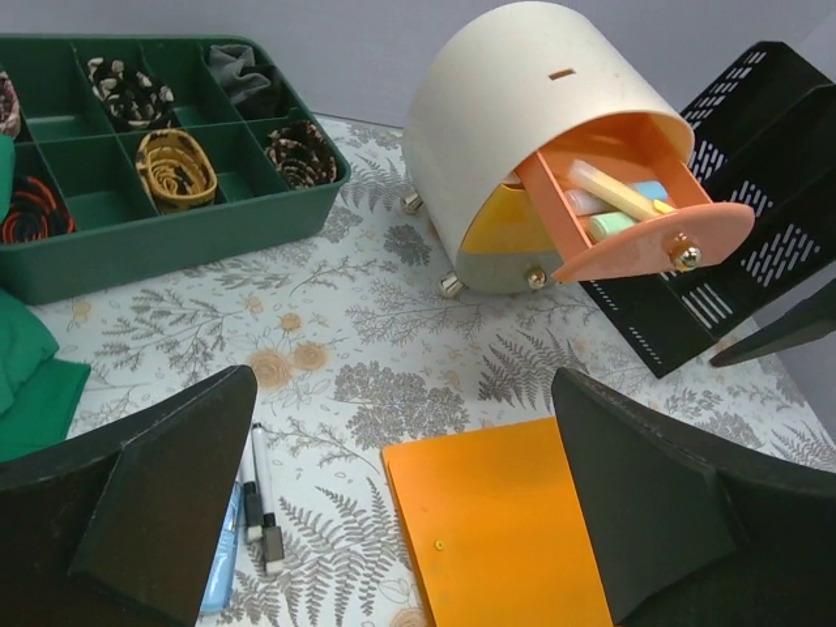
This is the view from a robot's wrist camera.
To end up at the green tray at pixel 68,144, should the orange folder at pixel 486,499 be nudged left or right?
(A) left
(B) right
A
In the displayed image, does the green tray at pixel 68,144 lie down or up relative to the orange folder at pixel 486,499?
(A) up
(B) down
A
